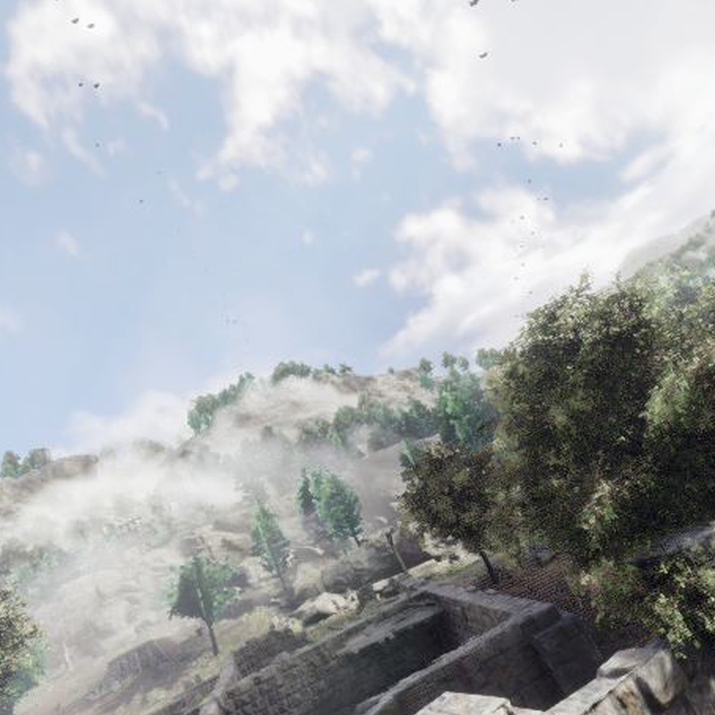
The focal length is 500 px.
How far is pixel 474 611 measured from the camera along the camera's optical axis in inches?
626

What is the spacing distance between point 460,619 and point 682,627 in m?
12.8

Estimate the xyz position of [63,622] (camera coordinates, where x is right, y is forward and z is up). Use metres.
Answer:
(-45.73, 72.77, -41.60)

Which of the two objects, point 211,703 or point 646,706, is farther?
point 211,703

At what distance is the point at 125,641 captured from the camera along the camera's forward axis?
66.2 metres

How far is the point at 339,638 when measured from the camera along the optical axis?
1979cm

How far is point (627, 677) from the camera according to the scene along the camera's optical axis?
633 cm

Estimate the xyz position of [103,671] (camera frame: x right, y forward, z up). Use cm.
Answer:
(-3044, 5602, -3776)

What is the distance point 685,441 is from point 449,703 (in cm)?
701

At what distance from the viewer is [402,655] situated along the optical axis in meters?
20.0

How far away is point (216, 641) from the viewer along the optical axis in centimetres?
4737

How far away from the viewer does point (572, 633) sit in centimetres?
1197

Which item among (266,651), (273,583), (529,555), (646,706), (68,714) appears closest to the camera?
(646,706)

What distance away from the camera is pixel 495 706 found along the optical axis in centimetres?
536

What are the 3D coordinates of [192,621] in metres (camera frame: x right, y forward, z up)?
(-20.30, 58.61, -32.58)

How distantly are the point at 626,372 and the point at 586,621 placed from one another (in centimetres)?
1346

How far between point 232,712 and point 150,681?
34654 mm

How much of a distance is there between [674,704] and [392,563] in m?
42.8

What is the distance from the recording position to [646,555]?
25.8ft

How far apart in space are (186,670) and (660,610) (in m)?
47.9

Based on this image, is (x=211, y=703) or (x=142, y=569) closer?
(x=211, y=703)

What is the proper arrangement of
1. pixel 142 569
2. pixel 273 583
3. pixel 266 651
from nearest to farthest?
pixel 266 651 < pixel 273 583 < pixel 142 569

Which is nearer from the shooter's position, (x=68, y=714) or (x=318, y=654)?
(x=318, y=654)
